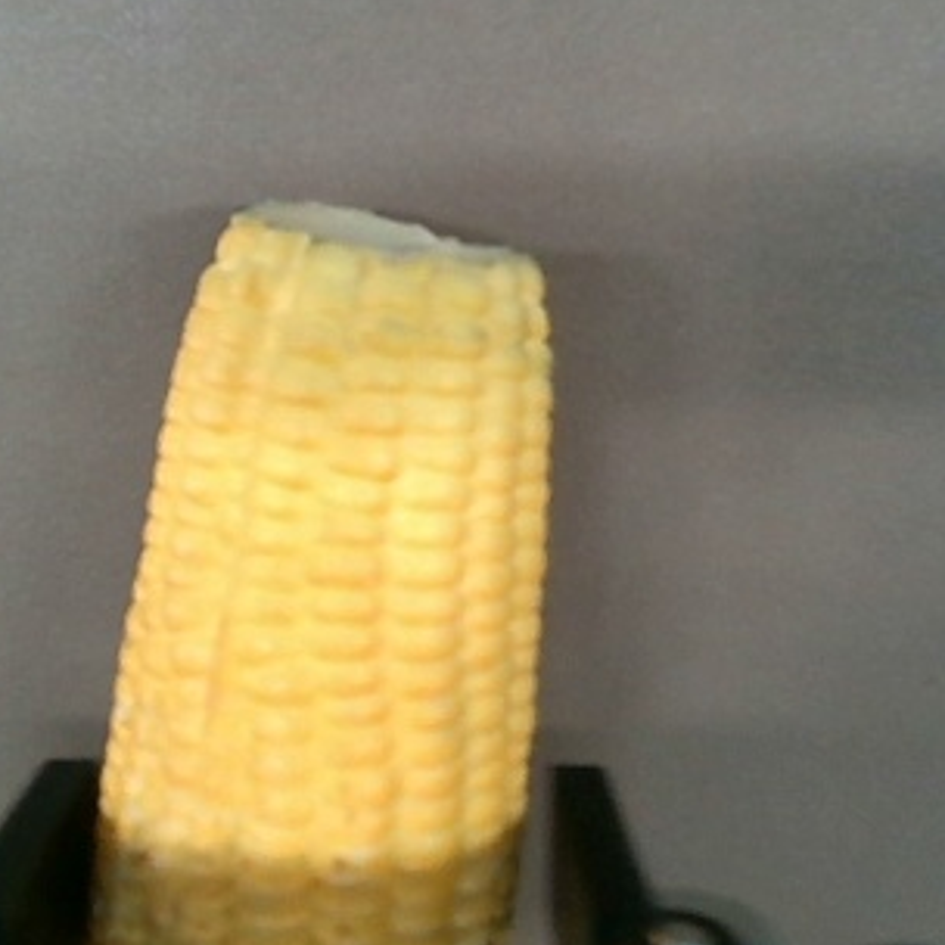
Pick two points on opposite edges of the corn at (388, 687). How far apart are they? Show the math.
Physical span: about 4.5 cm
Edges: (120, 659), (537, 703)
Span in the image = sqrt((537 - 120)^2 + (703 - 659)^2) = 419 px
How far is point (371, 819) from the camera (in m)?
0.118
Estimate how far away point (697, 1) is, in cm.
14.2
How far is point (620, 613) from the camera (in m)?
0.160
